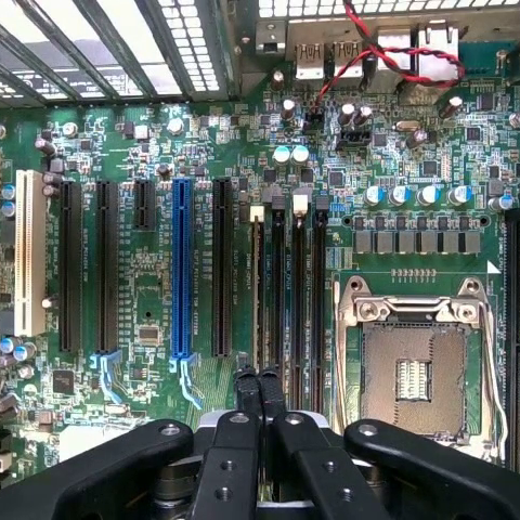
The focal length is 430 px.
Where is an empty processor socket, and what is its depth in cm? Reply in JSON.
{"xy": [411, 374], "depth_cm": 21.1}
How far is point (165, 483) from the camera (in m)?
0.097
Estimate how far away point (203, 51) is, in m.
0.171
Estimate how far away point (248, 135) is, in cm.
22.2
